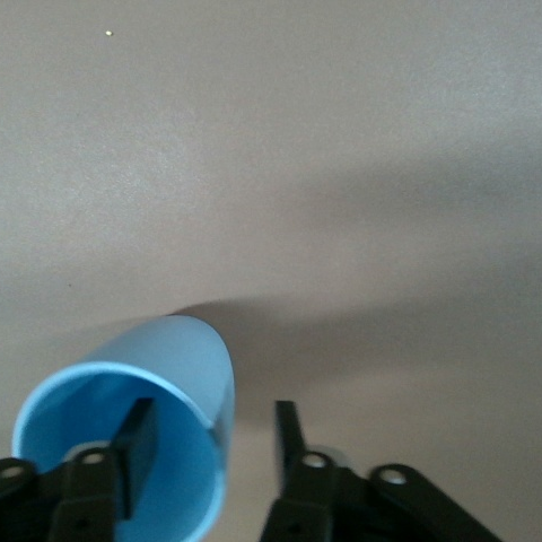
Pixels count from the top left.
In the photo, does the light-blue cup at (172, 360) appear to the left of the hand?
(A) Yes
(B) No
A
